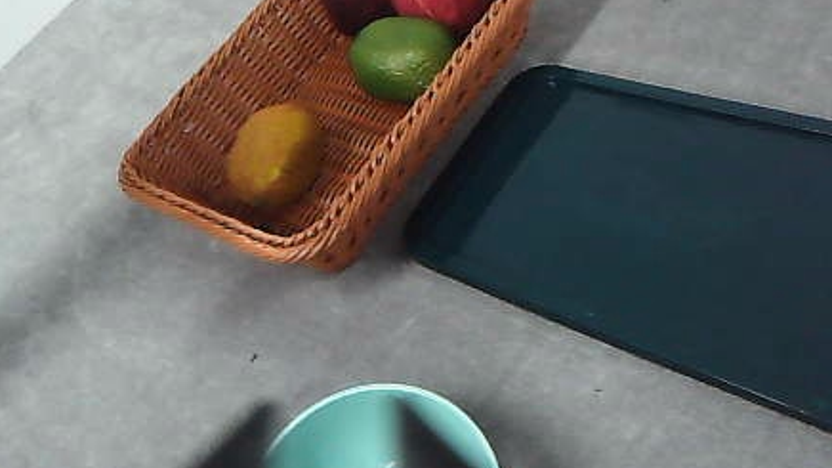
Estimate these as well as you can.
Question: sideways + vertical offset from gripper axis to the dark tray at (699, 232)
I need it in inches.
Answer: 7.5 to the right; 3.7 down

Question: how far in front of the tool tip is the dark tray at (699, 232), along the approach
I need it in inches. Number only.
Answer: 12.1

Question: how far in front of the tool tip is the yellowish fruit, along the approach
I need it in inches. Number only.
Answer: 16.1

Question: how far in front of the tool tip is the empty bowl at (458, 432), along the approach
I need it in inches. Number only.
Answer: 8.7

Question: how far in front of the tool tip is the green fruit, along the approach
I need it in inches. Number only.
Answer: 17.1

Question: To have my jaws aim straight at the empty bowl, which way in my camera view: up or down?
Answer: down

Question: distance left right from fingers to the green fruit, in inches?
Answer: 1.7 to the right

